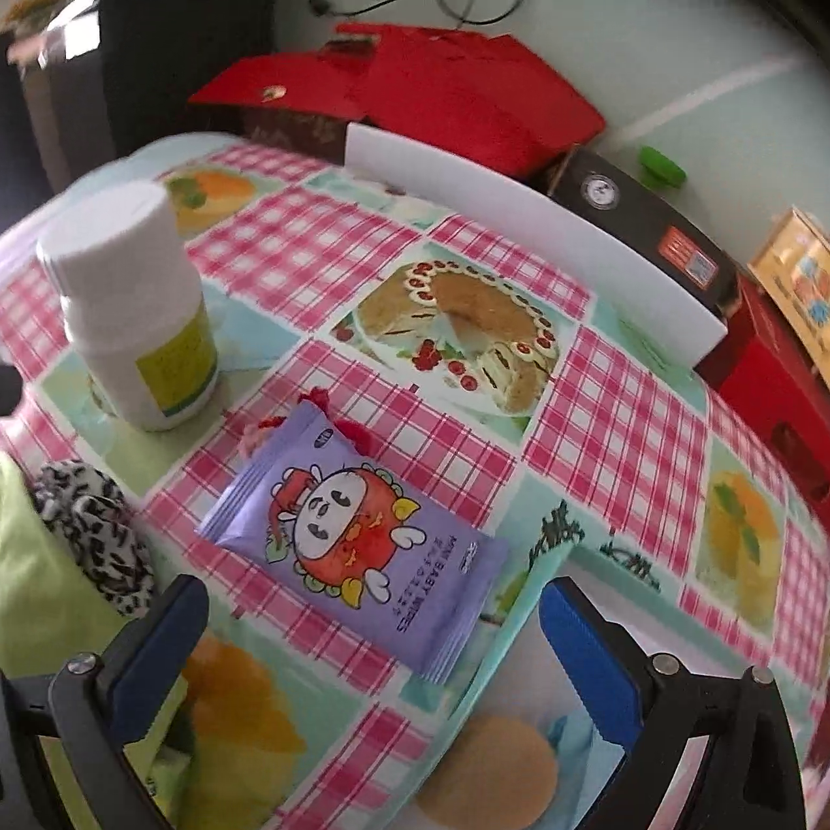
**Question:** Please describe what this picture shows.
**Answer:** A gripper with two blue-padded fingers is positioned over a table with a pink checked, food-patterned covering, on which various items rest, including a packet, a bottle, some fabric and several boxes.

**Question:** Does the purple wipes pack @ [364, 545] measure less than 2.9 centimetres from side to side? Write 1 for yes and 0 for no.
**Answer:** 0

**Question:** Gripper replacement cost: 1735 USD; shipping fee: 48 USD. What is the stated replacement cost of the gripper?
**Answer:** 1735 USD

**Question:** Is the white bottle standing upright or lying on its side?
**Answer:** The white bottle is standing upright.

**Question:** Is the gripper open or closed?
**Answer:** The gripper is open.

